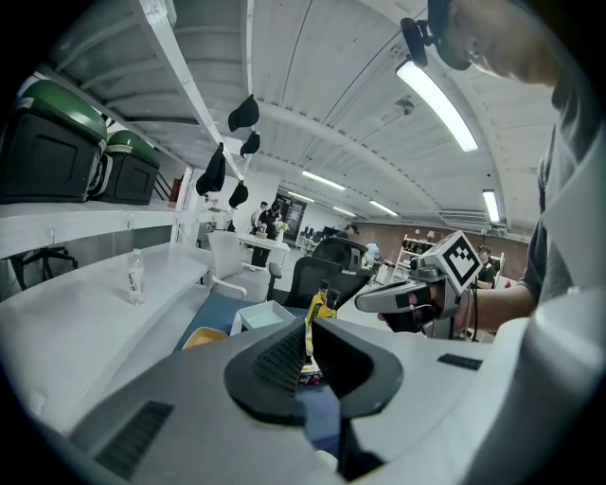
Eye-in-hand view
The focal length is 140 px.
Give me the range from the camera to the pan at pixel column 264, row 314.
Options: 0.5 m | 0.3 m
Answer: 0.5 m
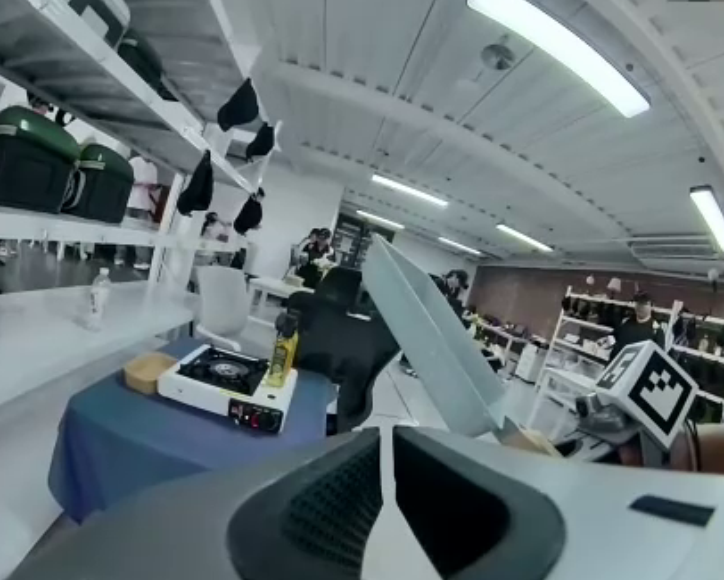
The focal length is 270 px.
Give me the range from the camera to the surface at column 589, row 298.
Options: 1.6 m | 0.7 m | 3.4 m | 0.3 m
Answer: 3.4 m
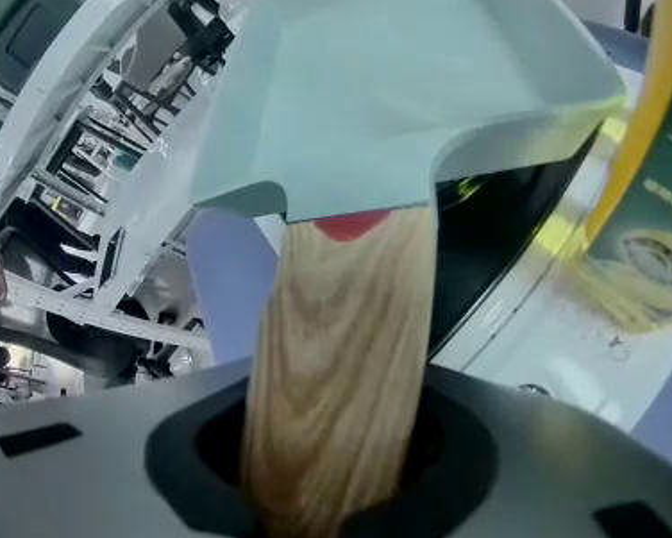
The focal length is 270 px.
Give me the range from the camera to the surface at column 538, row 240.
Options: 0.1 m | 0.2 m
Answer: 0.1 m
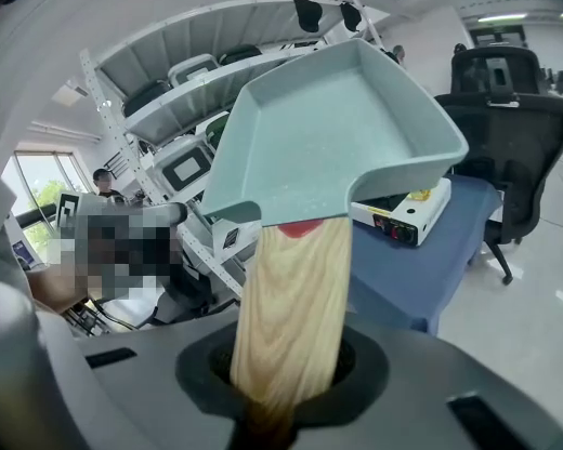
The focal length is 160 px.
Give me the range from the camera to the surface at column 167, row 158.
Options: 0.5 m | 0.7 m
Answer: 0.7 m
